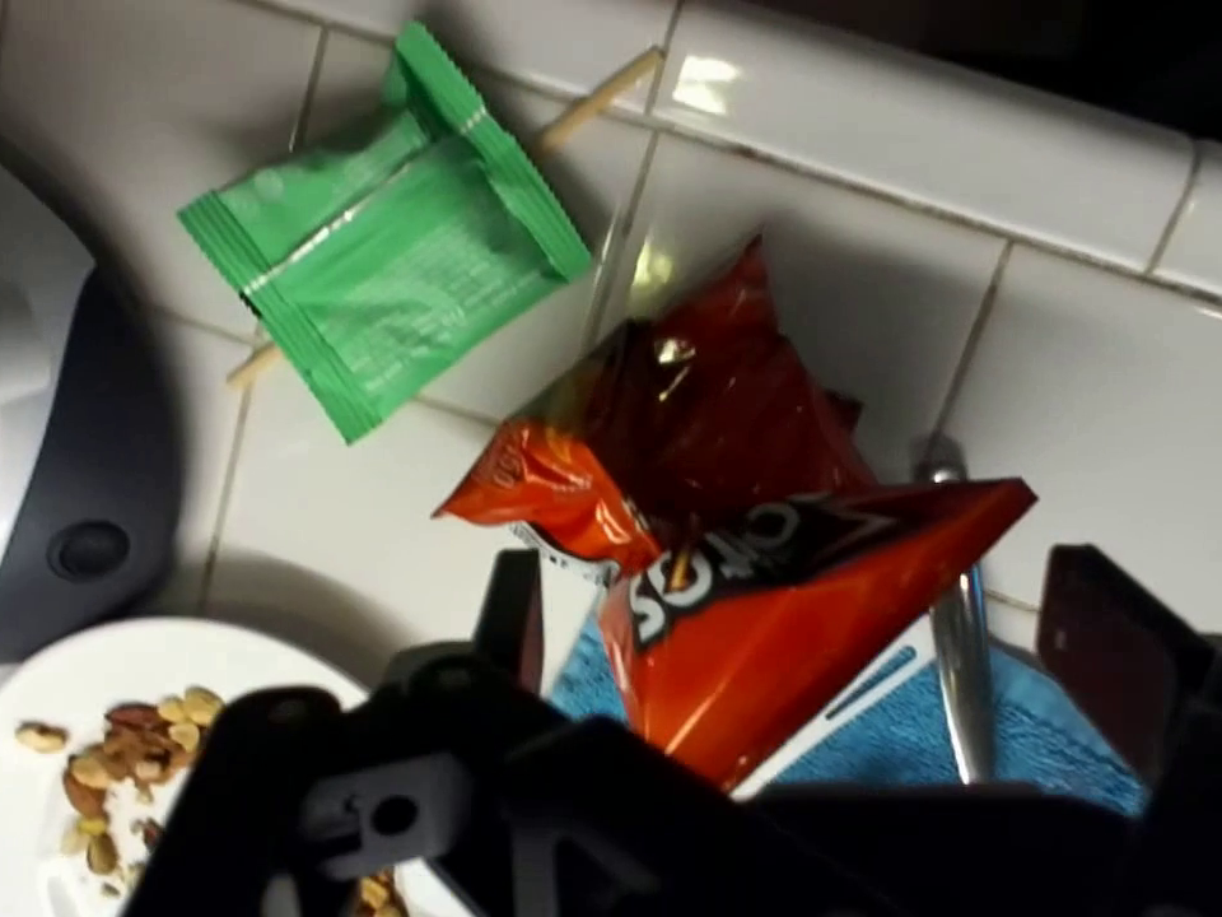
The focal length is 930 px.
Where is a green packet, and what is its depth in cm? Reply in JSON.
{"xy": [395, 240], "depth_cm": 28.4}
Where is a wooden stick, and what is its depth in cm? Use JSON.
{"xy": [547, 142], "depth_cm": 28.9}
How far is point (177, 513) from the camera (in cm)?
33.1
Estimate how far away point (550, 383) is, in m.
0.30
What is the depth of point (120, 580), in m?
0.32
